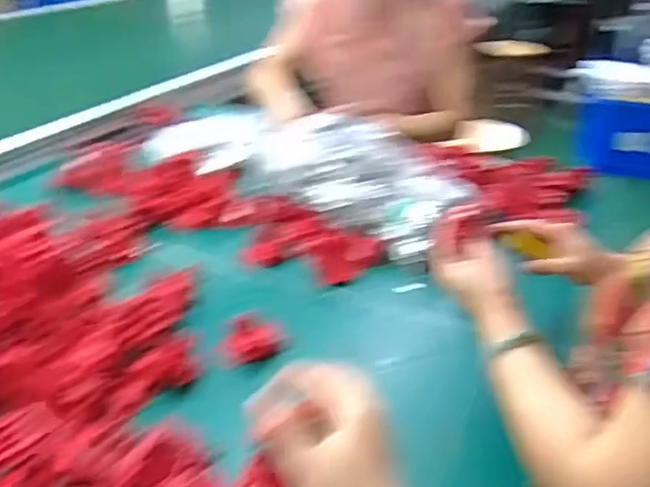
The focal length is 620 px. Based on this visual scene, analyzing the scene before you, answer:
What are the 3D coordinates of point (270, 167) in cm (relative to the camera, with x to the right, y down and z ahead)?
(-8.7, -13.5, 116.2)

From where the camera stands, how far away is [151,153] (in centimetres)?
125.8

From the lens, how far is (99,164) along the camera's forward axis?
4.033ft

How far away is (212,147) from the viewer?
1.25m

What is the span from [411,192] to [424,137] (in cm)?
52.7

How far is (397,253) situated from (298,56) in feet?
2.62

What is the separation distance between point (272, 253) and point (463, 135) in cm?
77.8

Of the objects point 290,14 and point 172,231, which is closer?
point 172,231

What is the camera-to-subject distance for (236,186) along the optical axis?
113.2 cm

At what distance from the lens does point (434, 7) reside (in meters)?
1.41

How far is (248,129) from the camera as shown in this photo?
1.30 metres

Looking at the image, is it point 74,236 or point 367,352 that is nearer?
point 367,352

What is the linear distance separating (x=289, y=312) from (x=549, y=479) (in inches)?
18.15

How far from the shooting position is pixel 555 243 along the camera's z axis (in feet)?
2.40

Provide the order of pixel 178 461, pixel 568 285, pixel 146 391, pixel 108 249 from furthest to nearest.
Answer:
pixel 108 249 > pixel 568 285 > pixel 146 391 > pixel 178 461

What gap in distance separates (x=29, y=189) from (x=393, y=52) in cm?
80.7

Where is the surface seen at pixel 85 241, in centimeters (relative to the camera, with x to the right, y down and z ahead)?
(-32.4, -0.1, 97.0)

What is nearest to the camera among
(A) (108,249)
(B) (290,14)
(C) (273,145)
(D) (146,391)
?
(D) (146,391)

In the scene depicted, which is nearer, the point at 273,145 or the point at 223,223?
the point at 223,223

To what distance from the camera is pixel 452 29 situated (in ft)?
4.67

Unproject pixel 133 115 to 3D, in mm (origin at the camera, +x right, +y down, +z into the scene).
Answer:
(-378, -262, 1415)

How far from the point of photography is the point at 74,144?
1.33m

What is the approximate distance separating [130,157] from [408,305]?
64.6 cm
